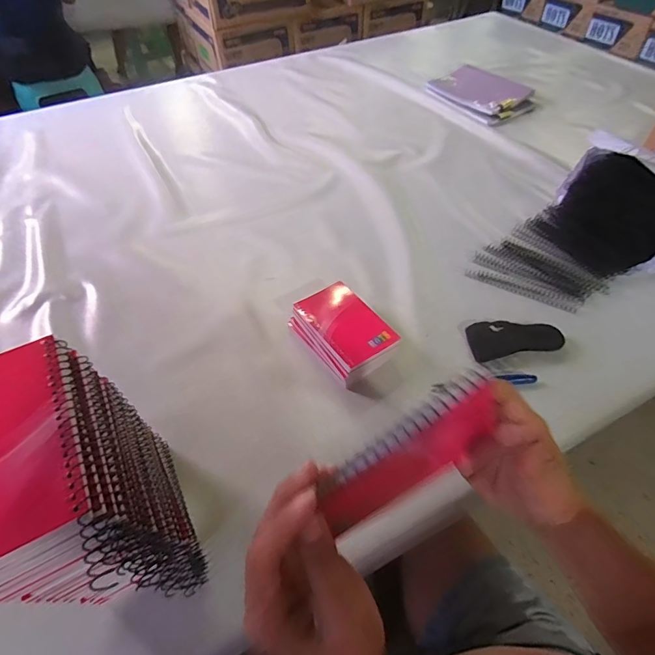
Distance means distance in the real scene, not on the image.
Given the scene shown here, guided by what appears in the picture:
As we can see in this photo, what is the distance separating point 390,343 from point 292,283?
7.74 inches

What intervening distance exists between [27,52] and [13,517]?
2.060 meters

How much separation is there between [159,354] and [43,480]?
35.1 centimetres

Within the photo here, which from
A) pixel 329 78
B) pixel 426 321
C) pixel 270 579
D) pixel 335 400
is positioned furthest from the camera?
pixel 329 78

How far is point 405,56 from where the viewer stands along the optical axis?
4.471ft

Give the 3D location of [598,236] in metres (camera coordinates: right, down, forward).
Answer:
(0.391, -0.131, 0.595)

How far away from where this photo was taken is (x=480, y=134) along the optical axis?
33.59 inches

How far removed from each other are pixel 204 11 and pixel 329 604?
1866 mm

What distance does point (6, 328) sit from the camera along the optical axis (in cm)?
57.2

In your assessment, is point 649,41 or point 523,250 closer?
point 523,250

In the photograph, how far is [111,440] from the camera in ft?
0.924

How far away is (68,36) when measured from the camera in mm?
1629

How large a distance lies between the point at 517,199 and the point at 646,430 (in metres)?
0.964

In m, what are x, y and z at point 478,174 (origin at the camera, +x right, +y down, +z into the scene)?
(0.285, -0.290, 0.781)

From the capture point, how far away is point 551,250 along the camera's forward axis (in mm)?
633

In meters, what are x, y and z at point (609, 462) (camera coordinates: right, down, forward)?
(0.790, 0.379, 1.159)

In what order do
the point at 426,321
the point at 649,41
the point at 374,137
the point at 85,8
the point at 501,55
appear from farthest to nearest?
the point at 85,8, the point at 649,41, the point at 501,55, the point at 374,137, the point at 426,321

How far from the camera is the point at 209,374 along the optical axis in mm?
536

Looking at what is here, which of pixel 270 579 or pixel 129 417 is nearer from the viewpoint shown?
pixel 270 579

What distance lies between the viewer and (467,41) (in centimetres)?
129.4

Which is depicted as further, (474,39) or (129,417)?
(474,39)

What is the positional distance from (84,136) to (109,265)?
460 mm

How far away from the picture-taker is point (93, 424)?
263 mm
